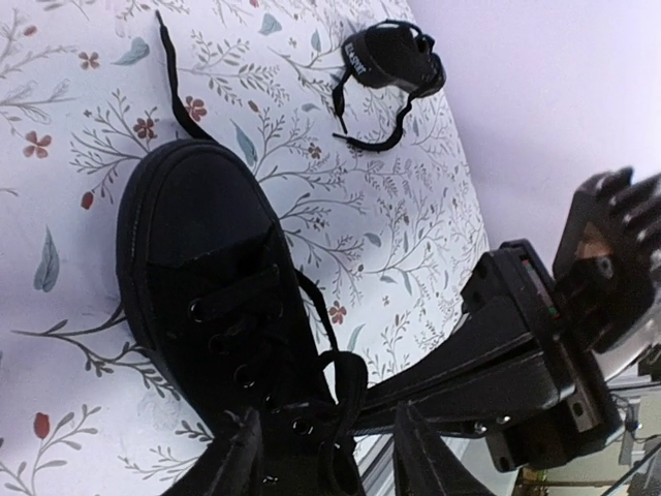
**I'm trying to tell which is farther from the camera, the point at (89, 126) or the tabletop at (311, 155).**
tabletop at (311, 155)

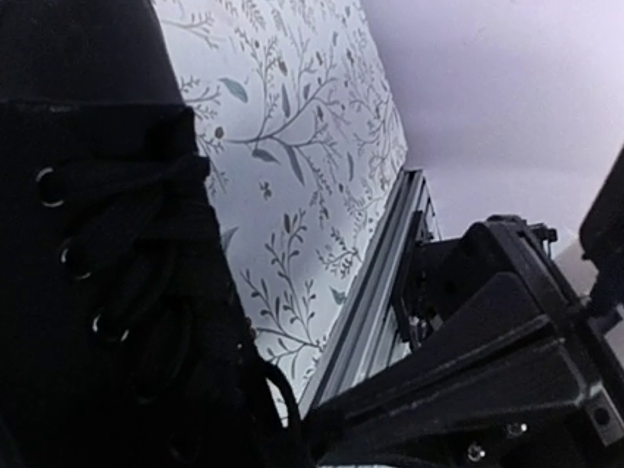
**I'm trying to tell which is farther from the camera, the point at (564, 285) or the floral cloth at (289, 115).**
floral cloth at (289, 115)

